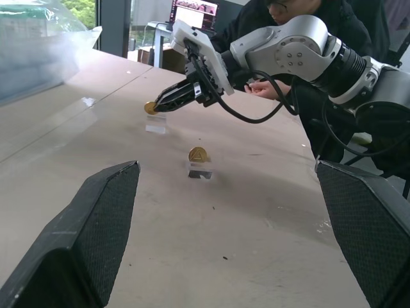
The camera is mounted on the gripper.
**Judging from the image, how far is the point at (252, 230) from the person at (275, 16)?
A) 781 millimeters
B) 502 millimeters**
A

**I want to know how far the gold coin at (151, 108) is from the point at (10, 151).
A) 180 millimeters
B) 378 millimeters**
A

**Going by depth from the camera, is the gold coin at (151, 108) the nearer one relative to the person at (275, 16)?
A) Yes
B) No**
A

